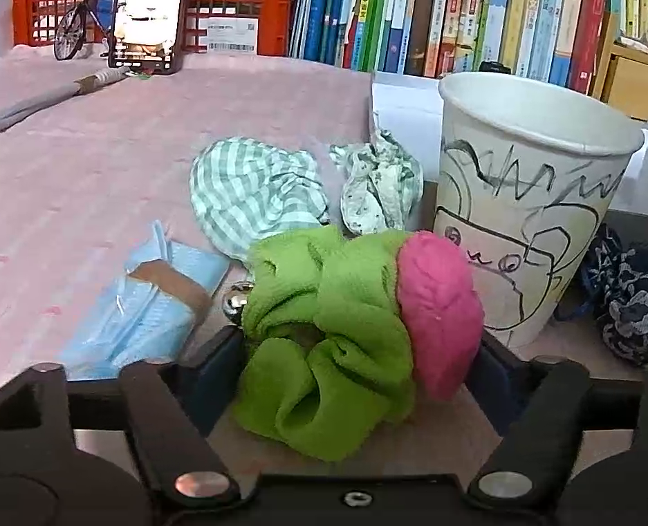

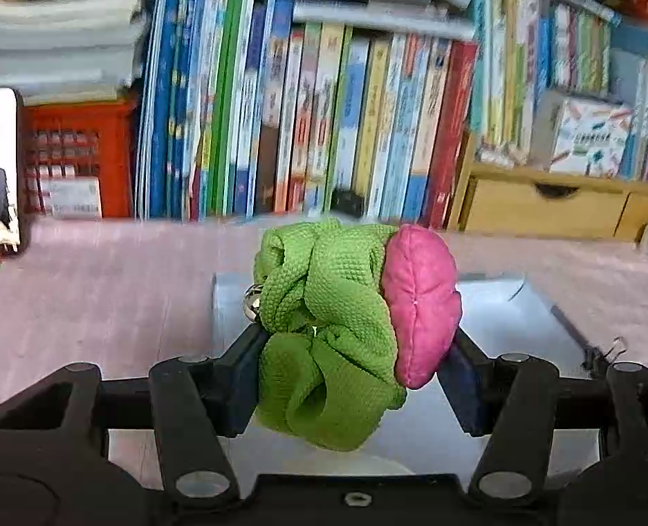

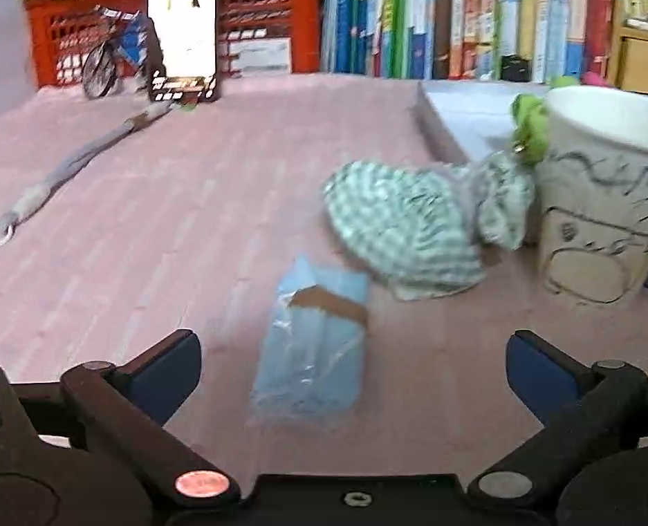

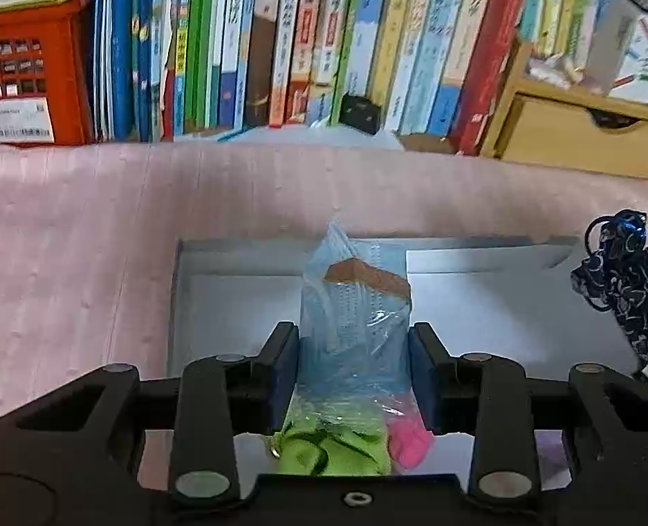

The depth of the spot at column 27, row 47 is 33.4 cm.
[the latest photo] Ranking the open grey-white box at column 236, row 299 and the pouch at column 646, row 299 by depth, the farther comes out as the open grey-white box.
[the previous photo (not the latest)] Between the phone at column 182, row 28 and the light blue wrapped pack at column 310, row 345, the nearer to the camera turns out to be the light blue wrapped pack.
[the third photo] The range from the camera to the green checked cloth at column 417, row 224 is 20.8 cm.
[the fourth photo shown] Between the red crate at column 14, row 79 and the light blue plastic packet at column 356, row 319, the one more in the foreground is the light blue plastic packet.
